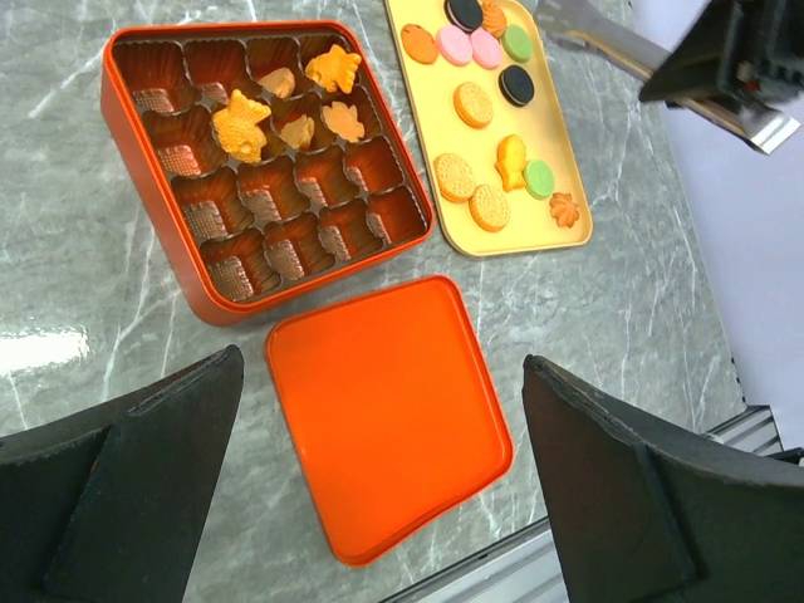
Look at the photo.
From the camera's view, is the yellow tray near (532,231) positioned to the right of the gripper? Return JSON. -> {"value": true}
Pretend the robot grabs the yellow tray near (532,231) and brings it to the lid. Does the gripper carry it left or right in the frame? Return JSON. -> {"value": "left"}
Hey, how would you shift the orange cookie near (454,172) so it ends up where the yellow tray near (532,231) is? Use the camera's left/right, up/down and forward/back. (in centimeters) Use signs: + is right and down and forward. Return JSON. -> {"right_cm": 9.0, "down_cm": 4.8, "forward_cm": 5.8}
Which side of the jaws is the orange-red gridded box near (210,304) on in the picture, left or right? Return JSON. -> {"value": "left"}
